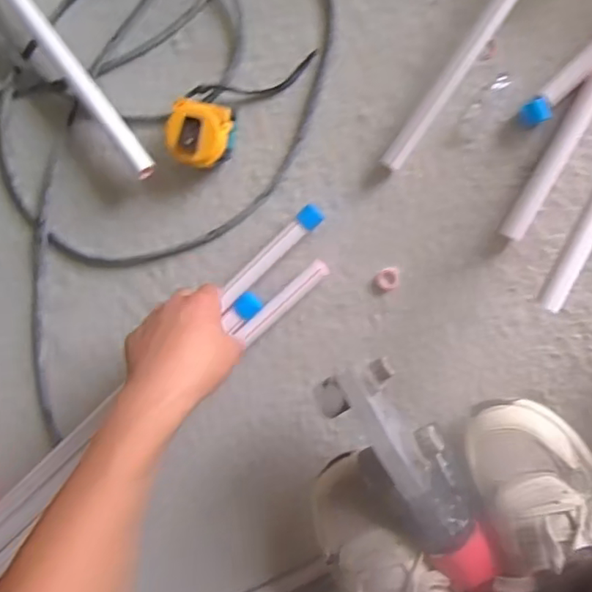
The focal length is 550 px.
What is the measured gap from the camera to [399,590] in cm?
50.3

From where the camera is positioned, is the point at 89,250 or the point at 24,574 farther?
the point at 89,250

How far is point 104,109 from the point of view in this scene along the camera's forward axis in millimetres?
580

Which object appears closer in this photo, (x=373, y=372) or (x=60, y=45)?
(x=373, y=372)

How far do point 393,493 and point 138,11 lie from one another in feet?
1.80

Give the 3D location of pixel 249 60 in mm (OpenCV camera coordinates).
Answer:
(-47, -248, 570)

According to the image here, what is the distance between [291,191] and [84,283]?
0.843ft

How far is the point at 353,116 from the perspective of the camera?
0.55 metres

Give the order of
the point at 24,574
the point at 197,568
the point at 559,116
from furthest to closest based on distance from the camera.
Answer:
the point at 197,568 → the point at 559,116 → the point at 24,574

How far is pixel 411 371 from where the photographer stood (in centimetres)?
56.1

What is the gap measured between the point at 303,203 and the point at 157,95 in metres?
0.20

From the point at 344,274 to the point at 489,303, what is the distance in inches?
5.89

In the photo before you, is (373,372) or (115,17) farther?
(115,17)

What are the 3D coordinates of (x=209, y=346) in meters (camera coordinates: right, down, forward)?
(-0.068, 0.041, 0.471)

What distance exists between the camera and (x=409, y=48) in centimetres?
52.1

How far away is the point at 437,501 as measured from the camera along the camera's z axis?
49.0 centimetres

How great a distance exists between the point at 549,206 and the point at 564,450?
0.749 feet

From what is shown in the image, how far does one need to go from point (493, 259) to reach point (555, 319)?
0.08 meters

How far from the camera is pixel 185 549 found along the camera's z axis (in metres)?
0.65

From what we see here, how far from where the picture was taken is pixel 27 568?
0.38m

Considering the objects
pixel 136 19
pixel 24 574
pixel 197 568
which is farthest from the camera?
pixel 197 568

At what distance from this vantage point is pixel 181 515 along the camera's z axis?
0.65 meters

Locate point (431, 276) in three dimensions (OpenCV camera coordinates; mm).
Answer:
(140, -20, 546)
